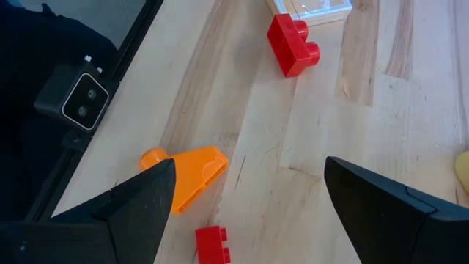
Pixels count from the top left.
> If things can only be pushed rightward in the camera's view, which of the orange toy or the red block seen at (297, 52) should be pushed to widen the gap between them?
The red block
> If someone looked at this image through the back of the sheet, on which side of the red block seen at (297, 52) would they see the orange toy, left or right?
Right
